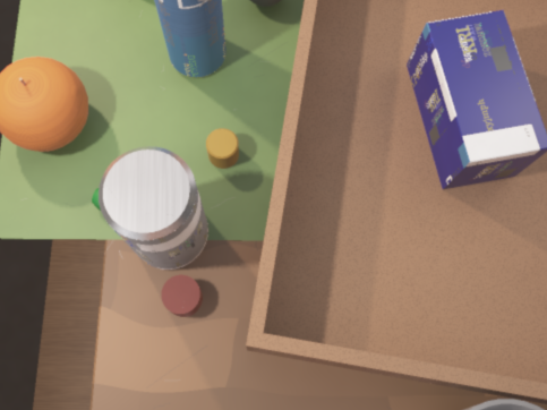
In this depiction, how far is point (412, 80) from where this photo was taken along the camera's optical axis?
56.3 cm

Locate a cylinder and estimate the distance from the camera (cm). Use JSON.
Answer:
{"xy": [222, 148], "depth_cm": 51.8}

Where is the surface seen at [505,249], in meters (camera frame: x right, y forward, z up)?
(0.194, 0.528, -0.037)

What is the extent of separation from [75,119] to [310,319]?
254 mm

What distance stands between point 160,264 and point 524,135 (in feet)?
0.982

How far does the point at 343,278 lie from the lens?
0.518m

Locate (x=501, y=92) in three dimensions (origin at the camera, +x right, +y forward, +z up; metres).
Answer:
(0.177, 0.489, 0.088)

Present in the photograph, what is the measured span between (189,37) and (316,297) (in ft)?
0.773

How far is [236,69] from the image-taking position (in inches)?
22.44

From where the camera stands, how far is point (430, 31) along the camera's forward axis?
0.502 m

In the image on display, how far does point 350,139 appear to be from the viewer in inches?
21.70

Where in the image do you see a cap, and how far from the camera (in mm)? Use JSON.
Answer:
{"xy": [181, 296], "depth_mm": 487}

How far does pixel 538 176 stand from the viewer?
547 millimetres

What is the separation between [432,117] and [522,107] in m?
0.074

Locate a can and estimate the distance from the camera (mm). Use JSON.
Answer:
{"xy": [189, 3], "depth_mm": 451}

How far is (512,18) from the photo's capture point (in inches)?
23.20

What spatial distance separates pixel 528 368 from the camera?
0.503m
